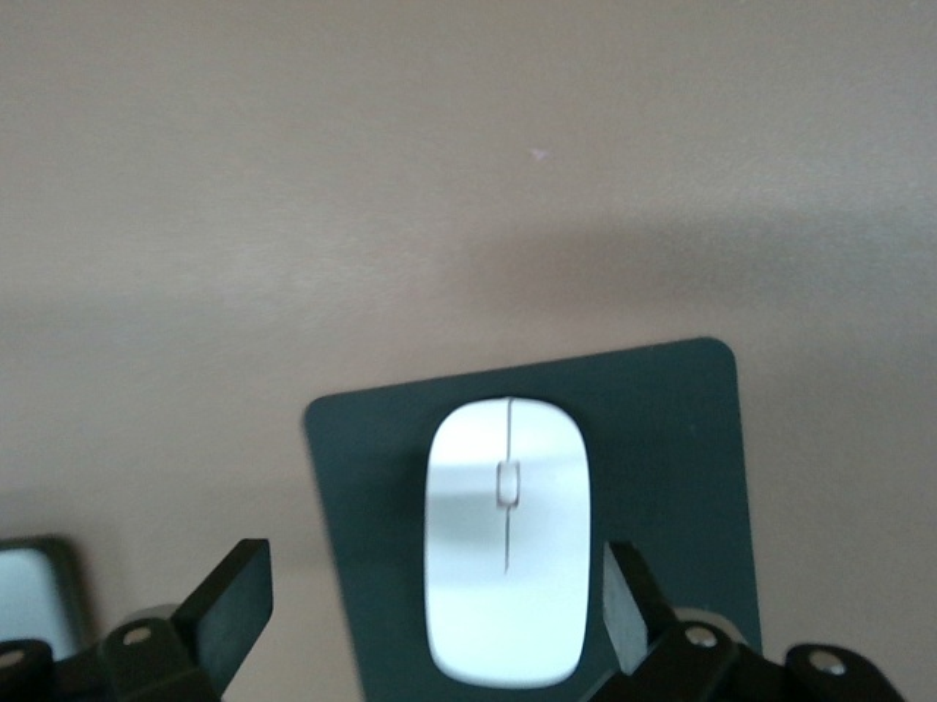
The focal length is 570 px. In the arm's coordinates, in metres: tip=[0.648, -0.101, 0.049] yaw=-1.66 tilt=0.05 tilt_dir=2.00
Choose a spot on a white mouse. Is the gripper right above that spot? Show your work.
White mouse: at (505, 540)
Where the gripper would land: (447, 529)
Error right in the image: about 0.020 m
Error up in the image: about -0.003 m
Image right, in the arm's axes = (cos(yaw), sin(yaw)) = (cos(-1.66), sin(-1.66)) = (-0.089, -0.996)
Image up, in the arm's axes = (-sin(yaw), cos(yaw)) = (0.996, -0.089)
Move = error right * image right + error up * image up = 0.020 * (-0.089, -0.996) + (-0.003) * (0.996, -0.089) = (-0.005, -0.020) m
New position = tip + move = (0.648, -0.101) + (-0.005, -0.020) = (0.643, -0.121) m
Distance to move = sqrt((-0.005)^2 + (-0.020)^2) = 0.021 m
Lined up (within 0.02 m)? 0.021 >= 0.02, so no
